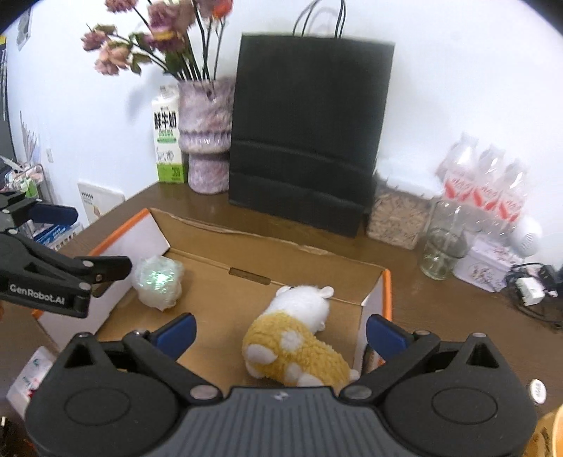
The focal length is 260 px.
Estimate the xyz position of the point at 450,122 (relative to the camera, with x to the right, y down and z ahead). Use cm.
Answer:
(29.9, -23.3, 35.1)

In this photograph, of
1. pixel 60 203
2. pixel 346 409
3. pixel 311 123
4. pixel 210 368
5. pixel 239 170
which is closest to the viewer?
pixel 346 409

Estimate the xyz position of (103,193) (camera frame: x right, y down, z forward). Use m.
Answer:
(-0.734, -0.251, 0.878)

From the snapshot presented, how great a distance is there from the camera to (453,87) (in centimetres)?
31.0

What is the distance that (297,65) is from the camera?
31.7 cm

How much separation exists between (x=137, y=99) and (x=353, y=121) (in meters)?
0.63

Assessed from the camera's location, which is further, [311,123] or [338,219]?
[338,219]

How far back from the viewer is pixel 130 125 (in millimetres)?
639

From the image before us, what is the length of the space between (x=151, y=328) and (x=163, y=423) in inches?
10.29

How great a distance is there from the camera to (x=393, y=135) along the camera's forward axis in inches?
16.35

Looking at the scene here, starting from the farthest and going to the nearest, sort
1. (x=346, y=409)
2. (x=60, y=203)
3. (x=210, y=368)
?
(x=60, y=203) → (x=210, y=368) → (x=346, y=409)

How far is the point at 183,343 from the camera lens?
0.11 m

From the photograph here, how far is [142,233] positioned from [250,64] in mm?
312

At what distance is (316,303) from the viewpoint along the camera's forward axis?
0.26 m

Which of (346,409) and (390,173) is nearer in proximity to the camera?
(346,409)

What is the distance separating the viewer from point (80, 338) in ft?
0.22

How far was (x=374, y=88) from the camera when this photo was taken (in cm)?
28.8

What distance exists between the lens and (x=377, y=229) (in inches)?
16.77

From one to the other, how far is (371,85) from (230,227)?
31.9cm

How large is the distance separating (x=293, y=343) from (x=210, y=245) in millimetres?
188

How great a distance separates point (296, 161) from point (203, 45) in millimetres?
261

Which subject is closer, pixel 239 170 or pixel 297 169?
pixel 297 169

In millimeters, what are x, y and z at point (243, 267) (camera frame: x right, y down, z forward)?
(-51, 18, 345)
